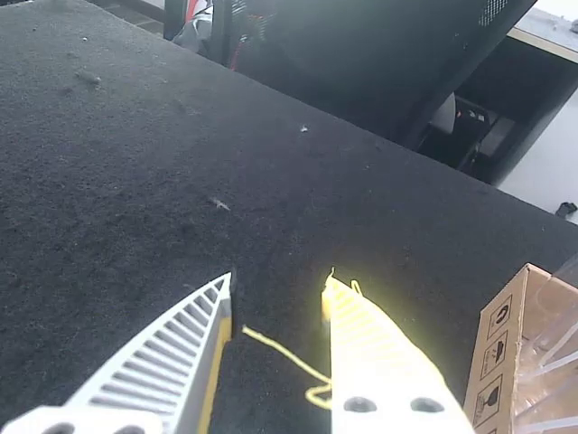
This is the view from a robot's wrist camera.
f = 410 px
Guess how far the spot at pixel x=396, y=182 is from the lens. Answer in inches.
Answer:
About 15.1 in.
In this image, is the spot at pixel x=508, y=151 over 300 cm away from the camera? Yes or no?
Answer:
No.
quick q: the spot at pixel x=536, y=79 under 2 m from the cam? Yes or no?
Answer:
Yes.
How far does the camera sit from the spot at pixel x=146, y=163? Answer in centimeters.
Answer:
Looks like 30.8 cm.
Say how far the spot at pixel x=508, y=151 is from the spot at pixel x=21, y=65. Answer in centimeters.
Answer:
I'd say 119.7 cm.
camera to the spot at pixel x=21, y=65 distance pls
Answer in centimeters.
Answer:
Around 36.0 cm.
